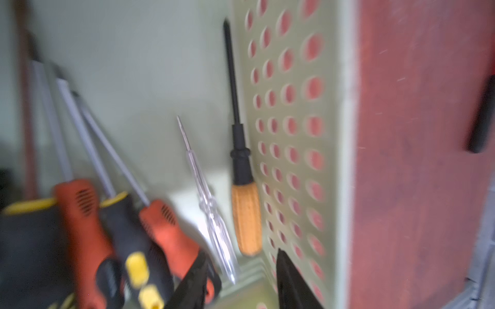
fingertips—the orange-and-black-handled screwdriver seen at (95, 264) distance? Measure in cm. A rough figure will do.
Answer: 9 cm.
